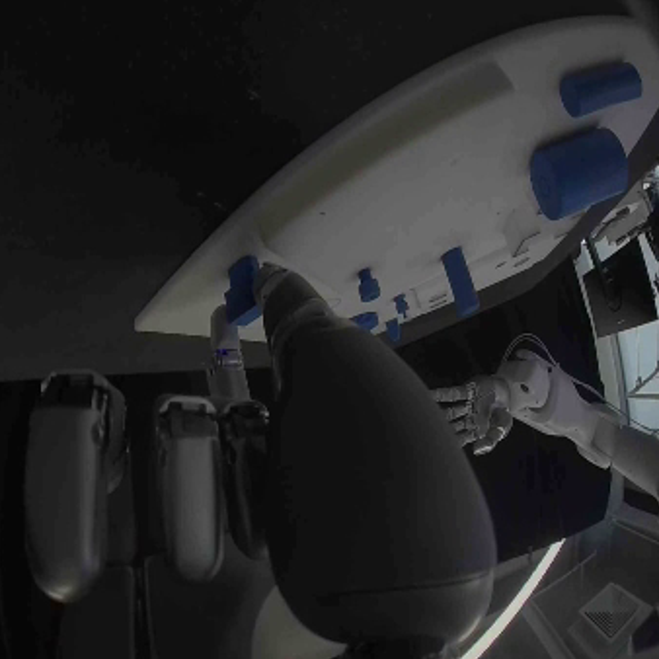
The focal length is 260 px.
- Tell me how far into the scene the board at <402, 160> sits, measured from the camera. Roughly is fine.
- About 0.09 metres from the camera.
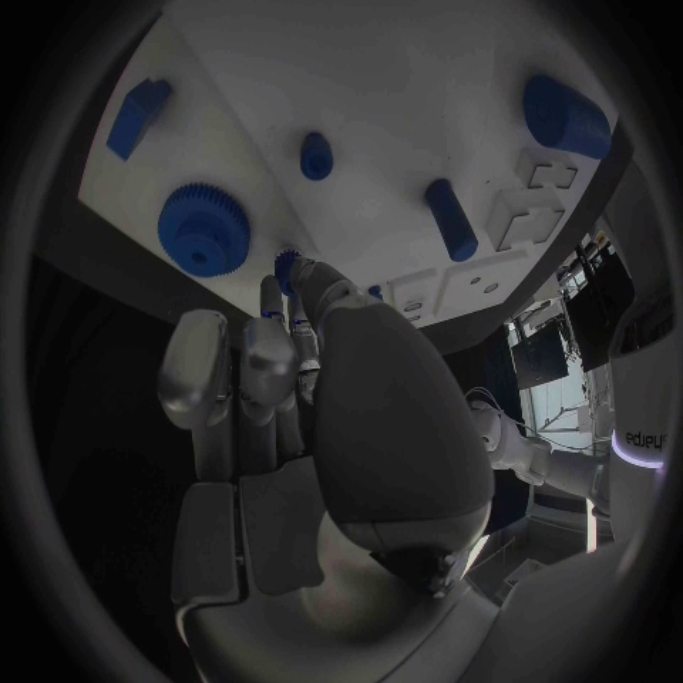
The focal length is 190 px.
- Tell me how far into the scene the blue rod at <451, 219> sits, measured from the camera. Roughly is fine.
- About 0.08 metres from the camera.
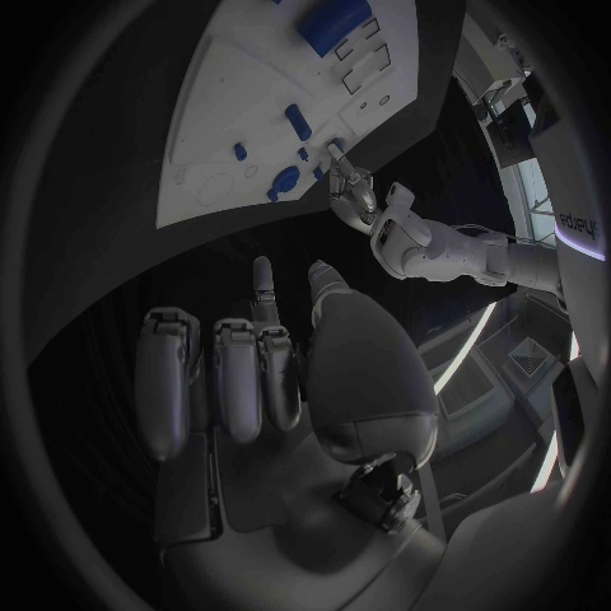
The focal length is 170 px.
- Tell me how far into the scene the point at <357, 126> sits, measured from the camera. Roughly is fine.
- About 0.25 metres from the camera.
